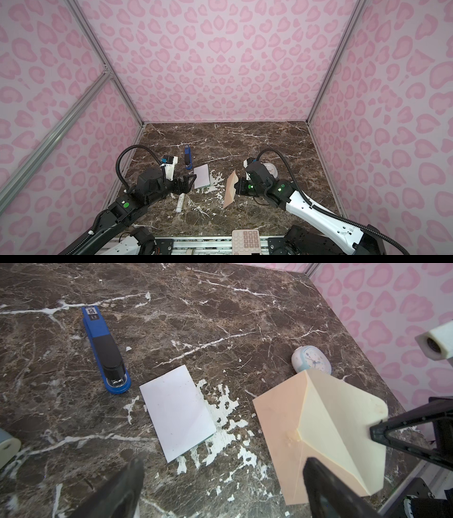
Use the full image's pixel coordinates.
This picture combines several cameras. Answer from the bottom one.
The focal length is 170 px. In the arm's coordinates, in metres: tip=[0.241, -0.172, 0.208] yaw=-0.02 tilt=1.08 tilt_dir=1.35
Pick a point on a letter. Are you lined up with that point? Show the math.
Letter: pixel (177, 411)
Going straight down, the gripper lands at: (172, 481)
Offset right in the image: about -0.008 m (measured in the arm's xy plane; from this camera angle, the point appears right of the landing spot)
Offset up in the image: about 0.091 m
Image right, in the arm's axes = (cos(yaw), sin(yaw)) = (cos(-0.02), sin(-0.02)) = (1.000, -0.020)
Image up, in the arm's axes = (-sin(yaw), cos(yaw)) = (0.020, 1.000)
Move = offset right * image right + offset up * image up = -0.008 * (1.000, -0.020) + 0.091 * (0.020, 1.000) = (-0.006, 0.091) m
Target = tip + move = (0.241, -0.172) + (-0.006, 0.091) = (0.235, -0.081) m
Length of the move = sqrt((-0.006)^2 + 0.091^2) = 0.091 m
Lined up (within 0.02 m)? 0.091 >= 0.02, so no
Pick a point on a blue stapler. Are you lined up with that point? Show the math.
Blue stapler: pixel (105, 353)
Going straight down, the gripper lands at: (172, 481)
Offset right in the image: about -0.122 m
Offset up in the image: about 0.143 m
Image right, in the arm's axes = (cos(yaw), sin(yaw)) = (cos(-0.02), sin(-0.02)) = (1.000, -0.020)
Image up, in the arm's axes = (-sin(yaw), cos(yaw)) = (0.020, 1.000)
Move = offset right * image right + offset up * image up = -0.122 * (1.000, -0.020) + 0.143 * (0.020, 1.000) = (-0.119, 0.145) m
Target = tip + move = (0.241, -0.172) + (-0.119, 0.145) = (0.122, -0.027) m
Length of the move = sqrt((-0.119)^2 + 0.145^2) = 0.188 m
Lined up (within 0.02 m)? 0.188 >= 0.02, so no
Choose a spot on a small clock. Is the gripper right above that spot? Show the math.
Small clock: pixel (311, 359)
Going straight down, the gripper lands at: (172, 481)
Offset right in the image: about 0.305 m
Offset up in the image: about 0.247 m
Image right, in the arm's axes = (cos(yaw), sin(yaw)) = (cos(-0.02), sin(-0.02)) = (1.000, -0.020)
Image up, in the arm's axes = (-sin(yaw), cos(yaw)) = (0.020, 1.000)
Move = offset right * image right + offset up * image up = 0.305 * (1.000, -0.020) + 0.247 * (0.020, 1.000) = (0.310, 0.241) m
Target = tip + move = (0.241, -0.172) + (0.310, 0.241) = (0.551, 0.069) m
Length of the move = sqrt(0.310^2 + 0.241^2) = 0.393 m
Lined up (within 0.02 m)? 0.393 >= 0.02, so no
